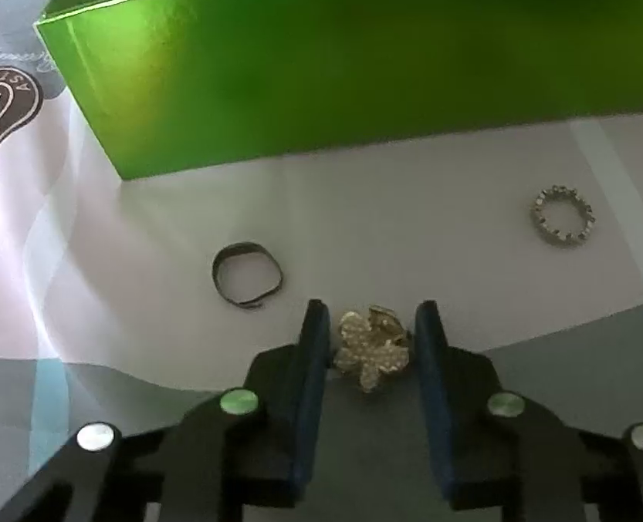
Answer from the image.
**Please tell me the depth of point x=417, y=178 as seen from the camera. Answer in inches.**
Measured from the camera, point x=417, y=178 is 6.2 in away.

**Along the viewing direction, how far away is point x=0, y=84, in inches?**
Point x=0, y=84 sits 7.9 in from the camera.

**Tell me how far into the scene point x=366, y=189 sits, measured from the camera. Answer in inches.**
The distance from the camera to point x=366, y=189 comes out to 6.1 in.

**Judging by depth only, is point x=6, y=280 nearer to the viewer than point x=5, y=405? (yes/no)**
No

